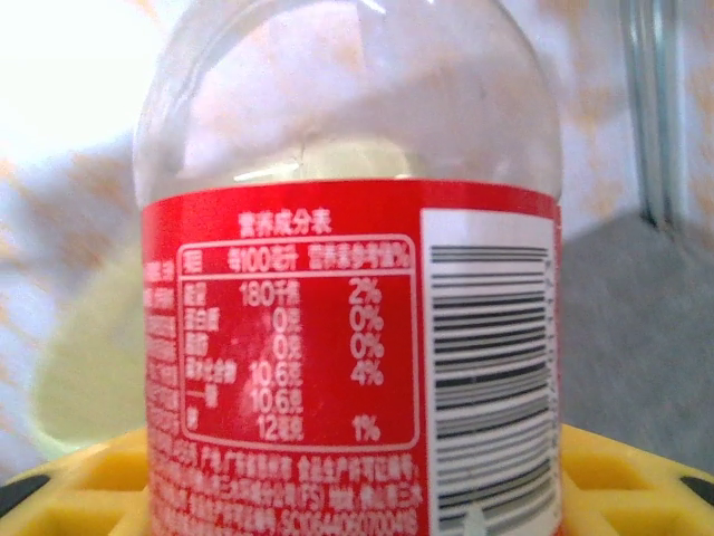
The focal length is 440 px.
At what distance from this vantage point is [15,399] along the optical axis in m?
0.577

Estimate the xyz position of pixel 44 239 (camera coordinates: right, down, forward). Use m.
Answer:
(-0.346, -0.027, 0.471)

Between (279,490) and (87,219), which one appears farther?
(87,219)

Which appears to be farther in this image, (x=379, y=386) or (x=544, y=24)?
(x=544, y=24)

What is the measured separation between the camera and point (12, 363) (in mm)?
547

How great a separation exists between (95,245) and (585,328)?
544 millimetres

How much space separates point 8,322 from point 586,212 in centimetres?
72.7

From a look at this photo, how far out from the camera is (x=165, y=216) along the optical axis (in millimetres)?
55

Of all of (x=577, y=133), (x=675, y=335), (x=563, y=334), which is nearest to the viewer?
(x=675, y=335)

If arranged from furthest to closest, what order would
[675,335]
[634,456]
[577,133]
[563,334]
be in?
[577,133] → [563,334] → [675,335] → [634,456]

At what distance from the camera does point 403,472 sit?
0.155ft

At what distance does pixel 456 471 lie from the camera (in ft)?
0.157

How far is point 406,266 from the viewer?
0.048m

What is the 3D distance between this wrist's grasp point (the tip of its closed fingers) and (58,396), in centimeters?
23.4

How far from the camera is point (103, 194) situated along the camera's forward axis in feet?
1.497

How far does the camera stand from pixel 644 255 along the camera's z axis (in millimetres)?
499

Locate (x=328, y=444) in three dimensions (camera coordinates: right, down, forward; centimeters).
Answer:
(-0.4, 1.9, 4.7)

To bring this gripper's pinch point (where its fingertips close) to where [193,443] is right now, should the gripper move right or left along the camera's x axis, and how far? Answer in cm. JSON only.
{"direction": "left", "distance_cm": 2.0}

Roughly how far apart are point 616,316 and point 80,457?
19.60 inches

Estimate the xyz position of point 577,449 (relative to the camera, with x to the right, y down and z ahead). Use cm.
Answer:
(3.5, 3.0, 7.1)

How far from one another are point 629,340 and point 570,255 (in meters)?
0.148

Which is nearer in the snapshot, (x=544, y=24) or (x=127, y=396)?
(x=127, y=396)

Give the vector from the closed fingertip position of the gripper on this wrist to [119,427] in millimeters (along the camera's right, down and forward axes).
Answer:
(-151, 66, 176)

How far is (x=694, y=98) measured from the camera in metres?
0.430

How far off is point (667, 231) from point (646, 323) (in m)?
0.158

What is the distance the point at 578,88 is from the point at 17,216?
615mm

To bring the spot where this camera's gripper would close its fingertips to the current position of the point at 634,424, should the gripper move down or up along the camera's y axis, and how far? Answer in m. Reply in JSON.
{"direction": "down", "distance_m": 0.103}
